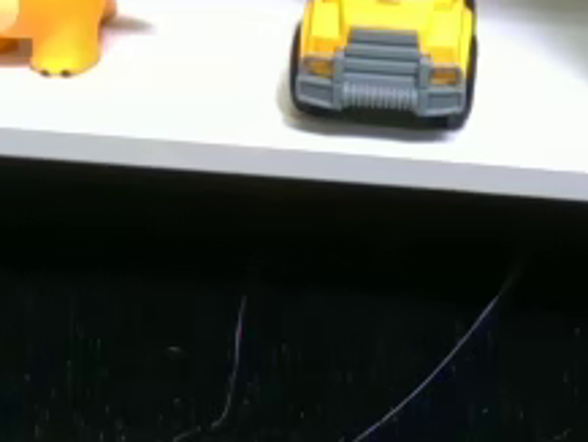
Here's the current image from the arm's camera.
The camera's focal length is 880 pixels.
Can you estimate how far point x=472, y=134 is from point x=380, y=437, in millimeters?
~112 millimeters
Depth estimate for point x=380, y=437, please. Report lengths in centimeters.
30.8 centimeters or so.
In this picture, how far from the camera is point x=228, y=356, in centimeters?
It's 34.7 centimeters away.
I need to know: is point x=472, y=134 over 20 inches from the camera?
no
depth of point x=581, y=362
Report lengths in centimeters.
Somewhere near 34.0 centimeters.
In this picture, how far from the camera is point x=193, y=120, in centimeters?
Point x=193, y=120 sits about 31.3 centimeters away.
